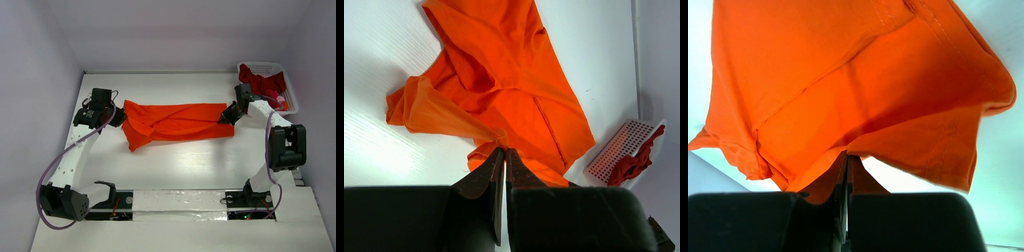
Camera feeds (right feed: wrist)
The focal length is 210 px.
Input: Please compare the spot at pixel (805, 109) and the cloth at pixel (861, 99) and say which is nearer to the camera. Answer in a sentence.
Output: The cloth at pixel (861, 99) is closer to the camera.
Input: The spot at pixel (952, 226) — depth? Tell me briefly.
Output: 3.0 cm or so.
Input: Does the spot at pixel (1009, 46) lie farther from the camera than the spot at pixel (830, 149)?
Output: no
